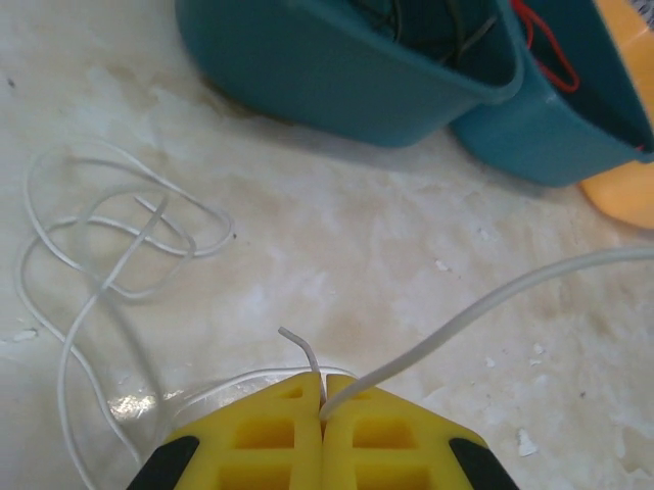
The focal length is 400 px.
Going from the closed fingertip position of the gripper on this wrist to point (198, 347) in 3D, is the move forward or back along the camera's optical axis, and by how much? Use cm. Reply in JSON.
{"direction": "forward", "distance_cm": 4.0}

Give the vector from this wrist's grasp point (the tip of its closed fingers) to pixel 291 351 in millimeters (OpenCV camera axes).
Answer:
(-11, 4, 57)

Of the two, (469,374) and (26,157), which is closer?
(26,157)

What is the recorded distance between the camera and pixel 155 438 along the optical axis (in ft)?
0.386

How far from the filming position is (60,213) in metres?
0.126

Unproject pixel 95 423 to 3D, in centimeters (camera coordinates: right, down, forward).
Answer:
(-6.3, 4.9, 11.1)

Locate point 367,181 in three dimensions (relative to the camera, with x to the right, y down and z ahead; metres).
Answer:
(0.024, -0.034, 0.206)

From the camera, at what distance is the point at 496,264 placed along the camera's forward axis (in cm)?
23.9

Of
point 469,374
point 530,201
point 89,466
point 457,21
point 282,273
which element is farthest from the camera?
point 530,201

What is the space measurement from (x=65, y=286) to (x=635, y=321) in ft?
1.239

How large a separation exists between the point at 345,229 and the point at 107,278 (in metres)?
0.101

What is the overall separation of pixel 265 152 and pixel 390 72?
0.206ft

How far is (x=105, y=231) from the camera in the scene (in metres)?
0.131

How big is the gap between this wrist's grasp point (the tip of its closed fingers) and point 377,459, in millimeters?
36

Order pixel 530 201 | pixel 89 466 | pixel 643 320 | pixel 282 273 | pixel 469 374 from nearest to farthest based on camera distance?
pixel 89 466 → pixel 282 273 → pixel 469 374 → pixel 530 201 → pixel 643 320

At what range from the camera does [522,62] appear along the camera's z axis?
0.193 m

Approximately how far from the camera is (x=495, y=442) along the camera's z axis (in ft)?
0.617

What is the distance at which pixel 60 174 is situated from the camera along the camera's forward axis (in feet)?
0.426

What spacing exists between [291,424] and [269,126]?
0.144 metres

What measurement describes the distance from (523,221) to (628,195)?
0.118 meters

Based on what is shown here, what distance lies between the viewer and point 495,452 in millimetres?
186

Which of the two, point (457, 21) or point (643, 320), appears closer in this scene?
point (457, 21)

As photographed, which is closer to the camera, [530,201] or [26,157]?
[26,157]

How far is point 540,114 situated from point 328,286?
151 mm

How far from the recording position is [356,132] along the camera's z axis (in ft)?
0.625

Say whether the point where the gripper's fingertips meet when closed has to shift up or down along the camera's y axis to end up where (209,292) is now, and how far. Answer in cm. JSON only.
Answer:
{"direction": "up", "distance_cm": 1.9}

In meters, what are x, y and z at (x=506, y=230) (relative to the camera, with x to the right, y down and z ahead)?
(0.120, -0.012, 0.259)
